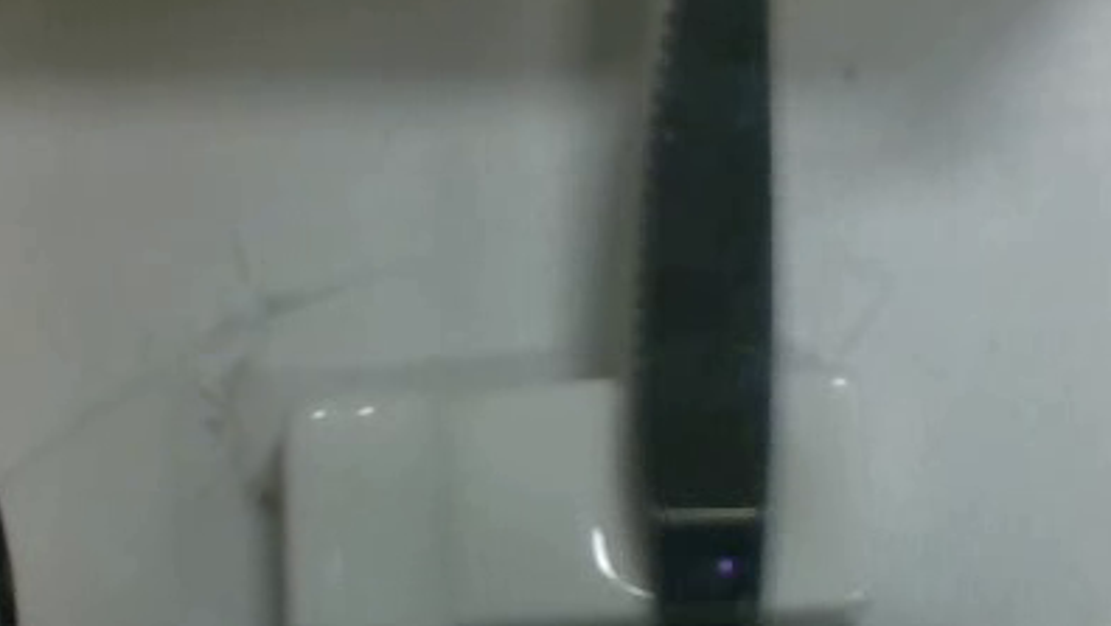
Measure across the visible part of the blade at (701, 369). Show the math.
True size ≈ 1.6 cm
Edges: (638, 368), (770, 372)
Size in the image = √((770 - 638)² + (372 - 368)²) = 132 px
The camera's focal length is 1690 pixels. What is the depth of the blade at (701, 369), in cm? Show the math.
Depth = focal length × true size / size in the image = 1690 × 1.6 / 132 = 20.5 cm
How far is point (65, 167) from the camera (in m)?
0.238
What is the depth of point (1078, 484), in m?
0.229
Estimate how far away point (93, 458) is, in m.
0.232
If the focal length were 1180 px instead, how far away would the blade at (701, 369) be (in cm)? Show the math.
Depth = focal length × true size / size in the image = 1180 × 1.6 / 132 = 14.3 cm
